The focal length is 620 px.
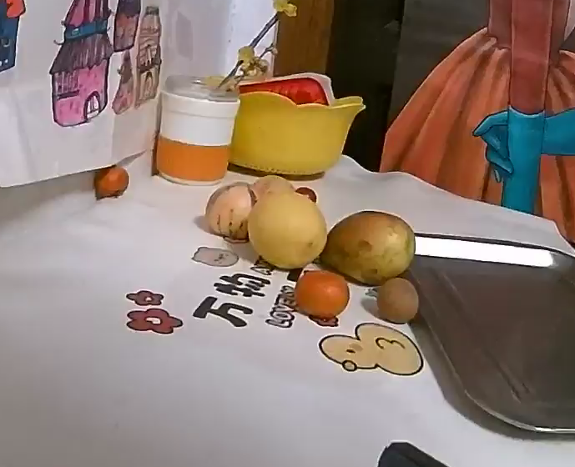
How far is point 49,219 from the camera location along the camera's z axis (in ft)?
1.49

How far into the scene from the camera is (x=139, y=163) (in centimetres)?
62.2

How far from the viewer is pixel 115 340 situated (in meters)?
0.30

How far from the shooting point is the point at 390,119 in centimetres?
108.6

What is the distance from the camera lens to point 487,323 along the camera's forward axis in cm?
40.9

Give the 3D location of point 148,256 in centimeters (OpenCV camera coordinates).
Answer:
(-9.6, 1.6, 42.5)

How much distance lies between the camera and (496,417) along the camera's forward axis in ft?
0.95

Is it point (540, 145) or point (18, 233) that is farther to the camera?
point (540, 145)

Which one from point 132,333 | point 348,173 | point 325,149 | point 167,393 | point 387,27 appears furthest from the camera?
point 387,27

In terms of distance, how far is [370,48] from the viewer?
1054 mm

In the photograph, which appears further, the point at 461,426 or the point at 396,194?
the point at 396,194

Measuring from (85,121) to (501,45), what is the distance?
81.4cm

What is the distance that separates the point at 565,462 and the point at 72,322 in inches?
10.22

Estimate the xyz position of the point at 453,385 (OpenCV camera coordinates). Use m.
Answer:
(0.091, 0.079, 0.317)

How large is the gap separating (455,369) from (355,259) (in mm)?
126

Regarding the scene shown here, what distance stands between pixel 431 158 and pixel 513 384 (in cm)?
80.8

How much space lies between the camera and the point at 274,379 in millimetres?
293

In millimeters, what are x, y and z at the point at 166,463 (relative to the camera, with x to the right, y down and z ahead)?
(-44, 85, 216)

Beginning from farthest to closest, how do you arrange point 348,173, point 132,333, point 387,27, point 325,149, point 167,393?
point 387,27 > point 348,173 > point 325,149 > point 132,333 > point 167,393

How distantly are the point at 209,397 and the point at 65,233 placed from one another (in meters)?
0.23

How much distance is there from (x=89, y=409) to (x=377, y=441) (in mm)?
123

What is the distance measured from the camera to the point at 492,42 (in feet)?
3.35
